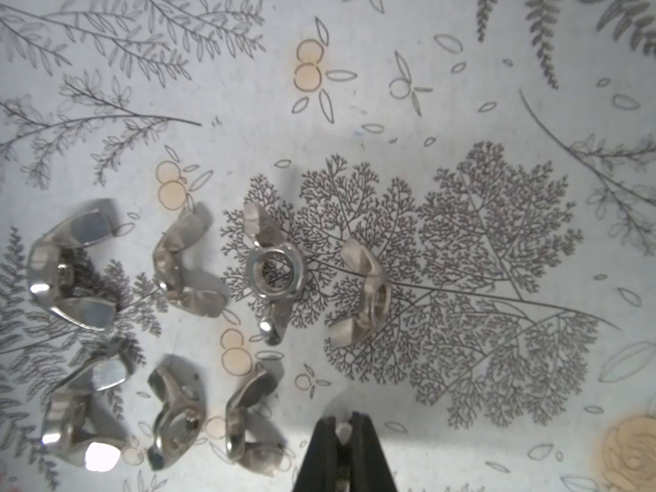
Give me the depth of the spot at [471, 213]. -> 10.2 centimeters
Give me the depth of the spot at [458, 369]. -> 10.3 centimeters
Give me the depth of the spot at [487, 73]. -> 10.1 centimeters
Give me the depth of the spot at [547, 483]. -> 9.9 centimeters
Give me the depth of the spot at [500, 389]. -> 10.1 centimeters
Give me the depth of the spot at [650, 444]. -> 9.6 centimeters
